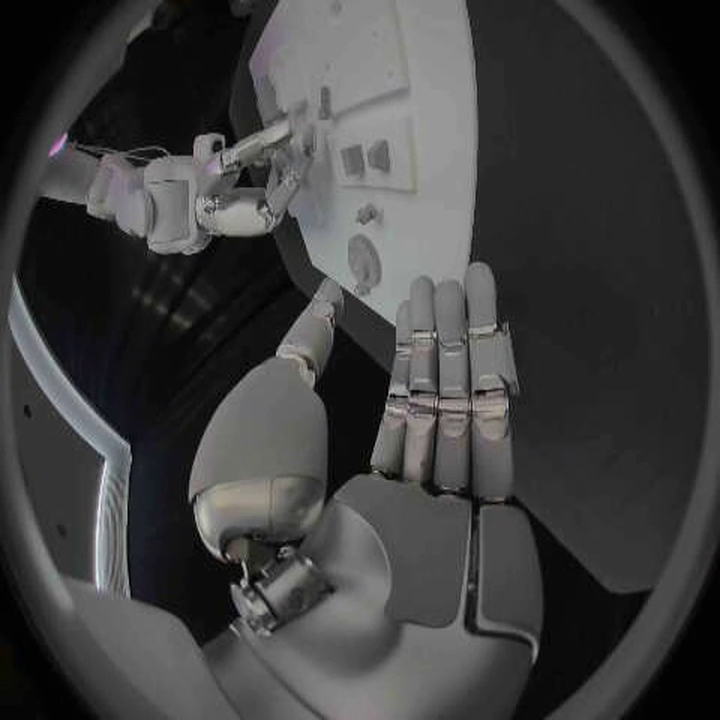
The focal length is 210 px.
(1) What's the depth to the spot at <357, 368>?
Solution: 38 in
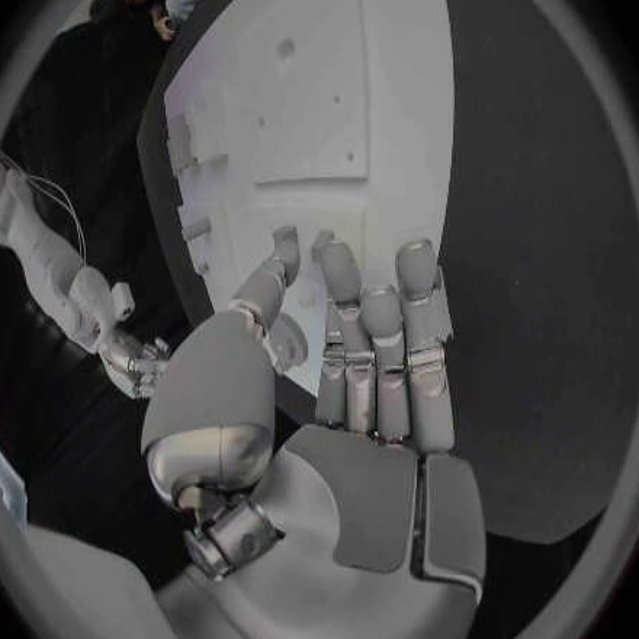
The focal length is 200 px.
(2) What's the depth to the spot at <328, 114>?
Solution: 4 in
